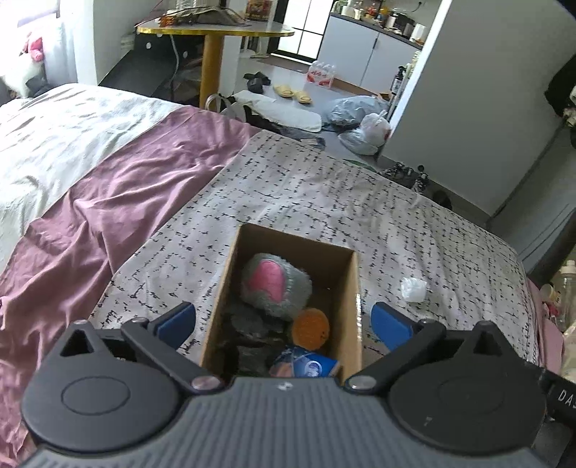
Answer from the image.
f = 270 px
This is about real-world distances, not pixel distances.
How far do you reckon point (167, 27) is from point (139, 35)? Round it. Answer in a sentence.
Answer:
Taking depth into account, point (167, 27) and point (139, 35) are 72 centimeters apart.
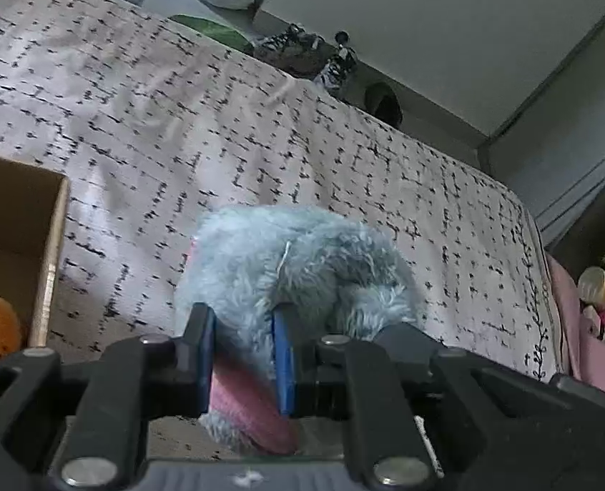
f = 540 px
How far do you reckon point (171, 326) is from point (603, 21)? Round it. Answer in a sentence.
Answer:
Taking depth into account, point (171, 326) and point (603, 21) are 161 centimeters apart.
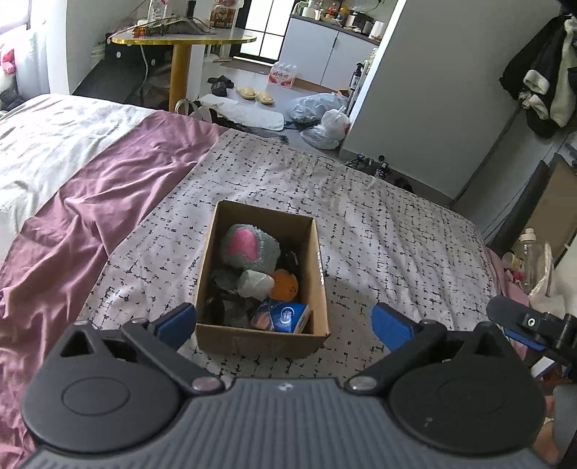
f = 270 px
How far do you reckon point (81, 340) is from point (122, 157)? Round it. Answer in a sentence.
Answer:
Taking depth into account, point (81, 340) and point (122, 157) are 62 centimeters apart.
